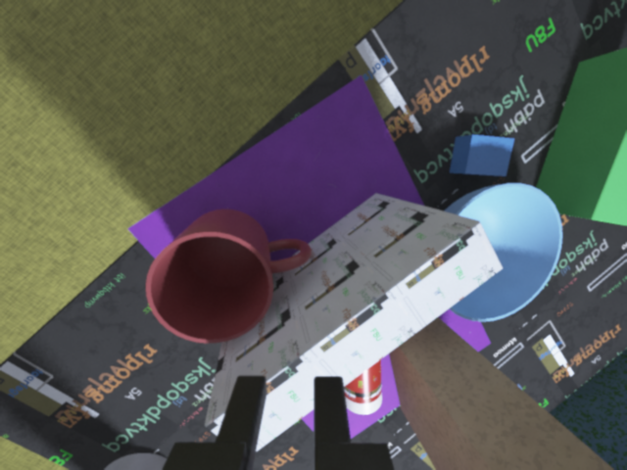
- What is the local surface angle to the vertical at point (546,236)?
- 14°
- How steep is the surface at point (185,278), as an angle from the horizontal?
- 90°
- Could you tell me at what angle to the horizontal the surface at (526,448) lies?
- 90°
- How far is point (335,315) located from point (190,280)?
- 16.2 cm
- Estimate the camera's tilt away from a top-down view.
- 18°
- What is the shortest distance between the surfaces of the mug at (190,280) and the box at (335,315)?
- 0.5 cm
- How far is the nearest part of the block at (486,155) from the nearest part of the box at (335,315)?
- 8.4 cm
